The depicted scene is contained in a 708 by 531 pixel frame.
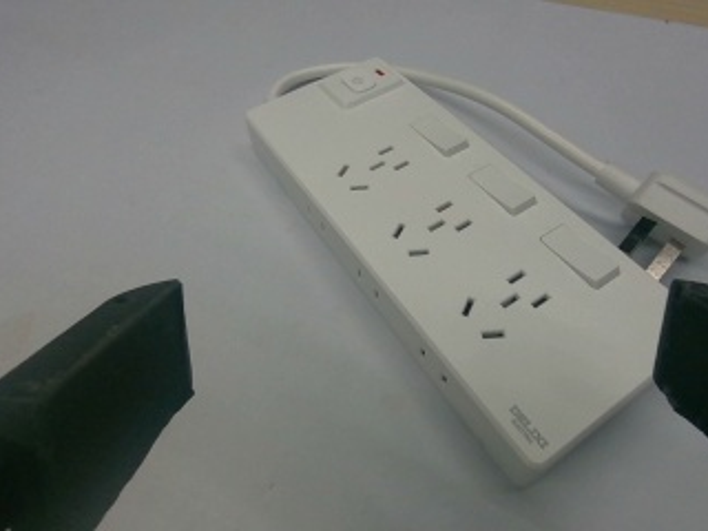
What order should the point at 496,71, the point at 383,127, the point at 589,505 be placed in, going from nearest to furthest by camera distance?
1. the point at 589,505
2. the point at 383,127
3. the point at 496,71

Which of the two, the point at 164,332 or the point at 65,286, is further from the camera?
the point at 65,286

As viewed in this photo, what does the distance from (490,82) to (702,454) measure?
224 millimetres

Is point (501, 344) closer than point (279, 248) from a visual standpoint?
Yes

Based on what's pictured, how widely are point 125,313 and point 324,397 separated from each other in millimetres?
118

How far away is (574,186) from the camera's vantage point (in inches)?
9.25

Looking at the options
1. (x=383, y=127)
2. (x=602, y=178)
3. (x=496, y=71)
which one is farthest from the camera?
(x=496, y=71)

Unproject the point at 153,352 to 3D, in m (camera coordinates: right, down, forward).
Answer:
(-0.033, 0.014, 0.080)

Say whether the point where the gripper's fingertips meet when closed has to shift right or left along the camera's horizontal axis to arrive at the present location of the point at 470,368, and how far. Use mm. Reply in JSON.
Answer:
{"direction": "right", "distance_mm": 25}

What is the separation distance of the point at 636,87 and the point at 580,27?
0.069m

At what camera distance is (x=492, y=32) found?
0.322 metres

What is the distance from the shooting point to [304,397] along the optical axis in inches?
7.29

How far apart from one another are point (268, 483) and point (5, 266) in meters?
0.171

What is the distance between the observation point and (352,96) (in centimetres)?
25.0

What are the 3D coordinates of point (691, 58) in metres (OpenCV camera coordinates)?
(0.210, -0.129, 0.288)

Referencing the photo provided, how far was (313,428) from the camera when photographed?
17.8 centimetres

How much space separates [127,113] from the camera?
0.994 feet

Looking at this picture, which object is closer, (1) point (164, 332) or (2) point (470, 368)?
(1) point (164, 332)

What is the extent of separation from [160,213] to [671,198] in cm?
23.3

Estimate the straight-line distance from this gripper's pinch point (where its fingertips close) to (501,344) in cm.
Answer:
6.7

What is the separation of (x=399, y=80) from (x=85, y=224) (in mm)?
178

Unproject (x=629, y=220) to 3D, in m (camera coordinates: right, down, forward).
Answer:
(0.121, -0.020, 0.205)

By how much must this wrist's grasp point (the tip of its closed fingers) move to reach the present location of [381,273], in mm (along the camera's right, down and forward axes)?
(-3, -3, 74)

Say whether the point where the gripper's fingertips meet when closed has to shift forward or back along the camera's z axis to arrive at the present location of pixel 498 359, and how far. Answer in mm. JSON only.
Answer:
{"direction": "forward", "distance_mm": 49}

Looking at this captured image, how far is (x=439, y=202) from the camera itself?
0.669 feet

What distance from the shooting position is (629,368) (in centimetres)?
15.5

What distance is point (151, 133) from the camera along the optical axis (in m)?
0.289
